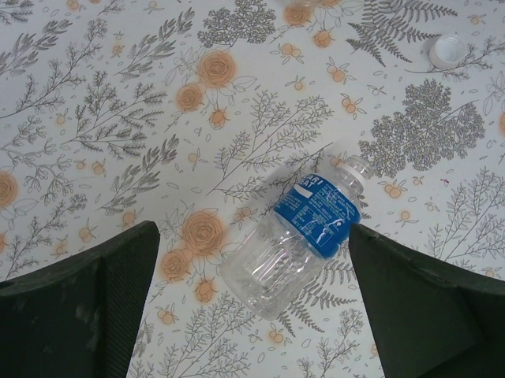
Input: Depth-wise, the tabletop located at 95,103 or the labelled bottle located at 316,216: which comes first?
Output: the labelled bottle
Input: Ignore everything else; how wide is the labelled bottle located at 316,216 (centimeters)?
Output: 6.2 cm
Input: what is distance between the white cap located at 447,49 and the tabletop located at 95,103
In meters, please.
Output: 0.373 m
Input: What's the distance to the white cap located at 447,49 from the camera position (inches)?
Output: 12.5 in
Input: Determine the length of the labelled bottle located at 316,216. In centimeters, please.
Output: 16.7 cm
